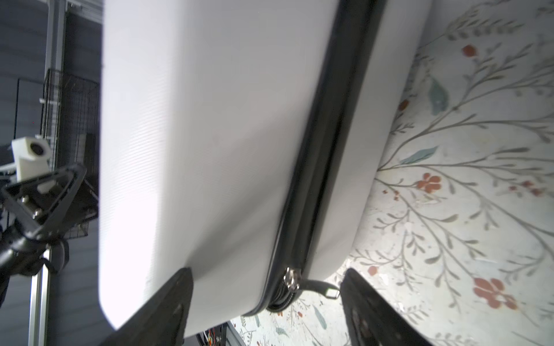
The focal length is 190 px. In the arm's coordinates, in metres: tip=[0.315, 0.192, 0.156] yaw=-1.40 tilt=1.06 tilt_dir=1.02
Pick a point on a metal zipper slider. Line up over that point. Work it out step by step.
Metal zipper slider: at (297, 284)
Going straight down, the gripper lands at: (390, 241)
Offset right in the picture ~ -0.018 m
Offset up in the picture ~ -0.016 m
Picture right, in the arm's axes = (cos(yaw), sin(yaw)) = (cos(-1.40), sin(-1.40)) = (0.170, -0.985)
Picture up, in the arm's axes = (-sin(yaw), cos(yaw)) = (0.985, 0.170)
Move = offset right * picture right + offset up * picture up = -0.018 * (0.170, -0.985) + (-0.016) * (0.985, 0.170) = (-0.019, 0.015) m
Target = tip + move = (0.315, 0.192) + (-0.019, 0.015) = (0.296, 0.207) m
Distance to move = sqrt((-0.019)**2 + 0.015**2) = 0.024 m
Already lined up (within 0.02 m)? 0.024 >= 0.02, so no
